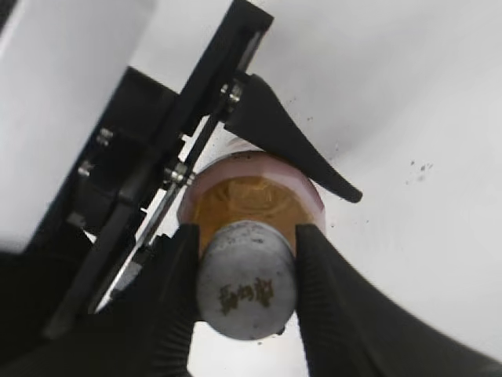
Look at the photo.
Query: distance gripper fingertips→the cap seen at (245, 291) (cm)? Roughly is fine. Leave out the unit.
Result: 2
